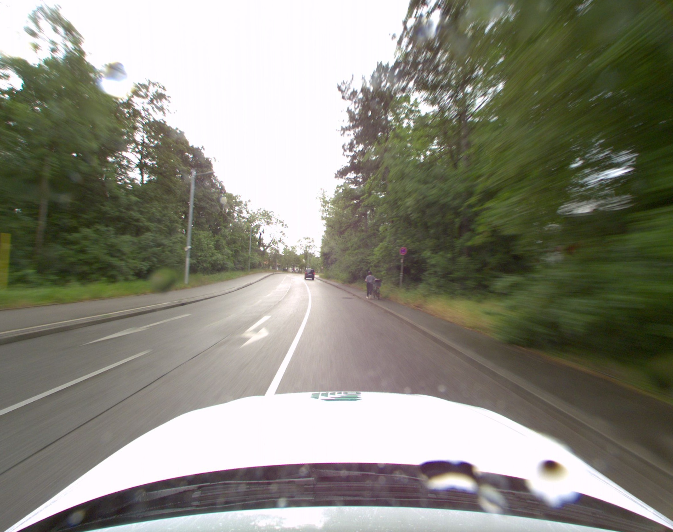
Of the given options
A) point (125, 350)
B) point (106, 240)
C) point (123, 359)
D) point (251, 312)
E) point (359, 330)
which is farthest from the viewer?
point (106, 240)

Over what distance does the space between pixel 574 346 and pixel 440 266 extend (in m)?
8.44

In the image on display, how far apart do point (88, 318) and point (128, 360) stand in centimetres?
497

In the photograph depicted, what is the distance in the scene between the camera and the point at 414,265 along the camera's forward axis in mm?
20048

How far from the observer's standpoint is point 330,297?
19.6 meters

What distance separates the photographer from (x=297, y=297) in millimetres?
19490

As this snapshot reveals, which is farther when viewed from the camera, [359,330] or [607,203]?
[359,330]

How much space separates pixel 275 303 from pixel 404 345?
10079 millimetres

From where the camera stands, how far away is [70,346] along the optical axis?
6186mm

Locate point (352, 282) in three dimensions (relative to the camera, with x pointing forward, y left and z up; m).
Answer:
(32.19, -1.65, -1.76)

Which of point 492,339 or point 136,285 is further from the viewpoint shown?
point 136,285

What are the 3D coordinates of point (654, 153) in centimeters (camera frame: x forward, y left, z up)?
(381, -381, 133)

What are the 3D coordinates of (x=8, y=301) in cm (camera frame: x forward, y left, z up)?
(943, 1021, -110)

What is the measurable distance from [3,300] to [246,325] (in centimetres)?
762

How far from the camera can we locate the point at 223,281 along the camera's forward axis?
31.6 meters

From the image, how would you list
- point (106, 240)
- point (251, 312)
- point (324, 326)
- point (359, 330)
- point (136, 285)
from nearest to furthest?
point (359, 330) → point (324, 326) → point (251, 312) → point (136, 285) → point (106, 240)

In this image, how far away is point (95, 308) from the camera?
10.6m

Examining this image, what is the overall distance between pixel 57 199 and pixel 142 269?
6.45 m

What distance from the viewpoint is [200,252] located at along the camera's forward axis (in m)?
31.8

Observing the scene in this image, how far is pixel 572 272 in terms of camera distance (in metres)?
4.46

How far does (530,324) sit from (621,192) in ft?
7.99

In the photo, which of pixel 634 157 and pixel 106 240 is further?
pixel 106 240

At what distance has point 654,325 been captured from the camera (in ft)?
11.6
